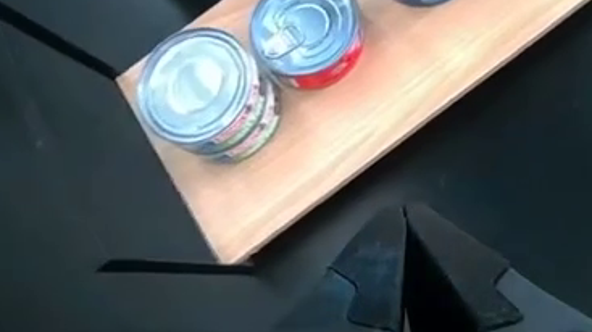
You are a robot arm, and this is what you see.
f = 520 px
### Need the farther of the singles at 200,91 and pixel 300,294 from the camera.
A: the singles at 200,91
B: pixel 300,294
B

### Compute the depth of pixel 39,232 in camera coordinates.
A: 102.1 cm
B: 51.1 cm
B

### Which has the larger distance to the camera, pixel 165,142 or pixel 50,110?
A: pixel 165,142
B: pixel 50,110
A

